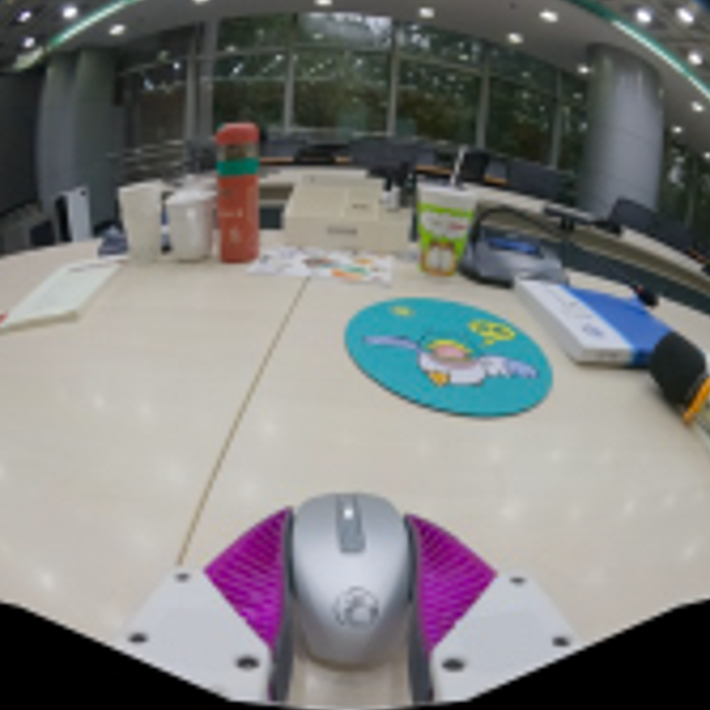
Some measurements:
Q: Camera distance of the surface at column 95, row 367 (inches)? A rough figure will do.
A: 12
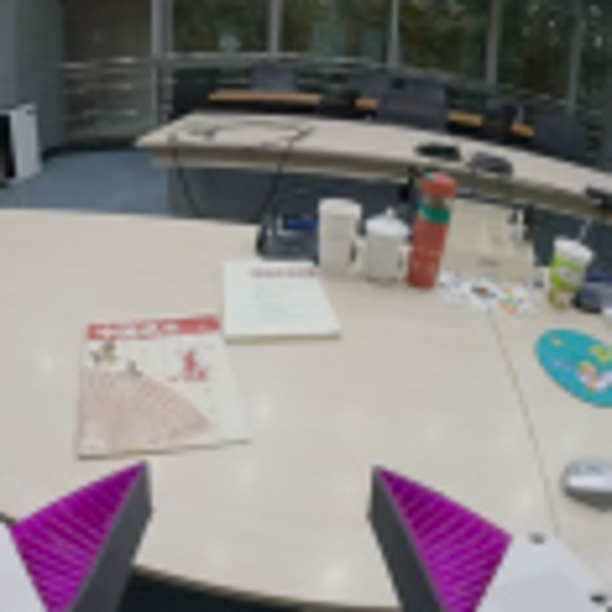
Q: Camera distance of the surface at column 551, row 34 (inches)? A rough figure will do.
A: 172
